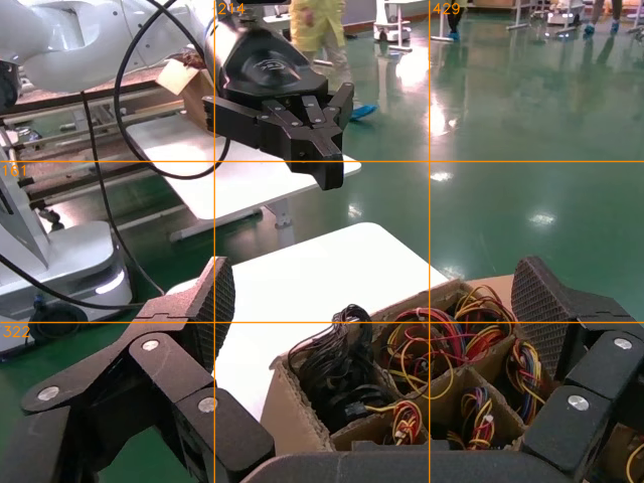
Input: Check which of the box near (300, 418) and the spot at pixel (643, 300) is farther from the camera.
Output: The spot at pixel (643, 300).
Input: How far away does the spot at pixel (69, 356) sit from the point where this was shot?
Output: Around 5 feet.
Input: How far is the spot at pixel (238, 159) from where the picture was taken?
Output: Around 5 feet.
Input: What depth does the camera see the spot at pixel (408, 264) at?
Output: Around 3 feet.
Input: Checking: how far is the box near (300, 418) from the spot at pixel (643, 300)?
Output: Around 6 feet.
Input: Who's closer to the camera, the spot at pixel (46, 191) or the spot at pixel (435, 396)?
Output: The spot at pixel (435, 396).
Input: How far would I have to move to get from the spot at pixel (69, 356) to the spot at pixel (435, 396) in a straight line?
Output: Around 5 feet.
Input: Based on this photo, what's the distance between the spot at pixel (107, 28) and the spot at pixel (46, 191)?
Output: Around 6 feet.
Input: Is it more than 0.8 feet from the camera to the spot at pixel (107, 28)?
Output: Yes.
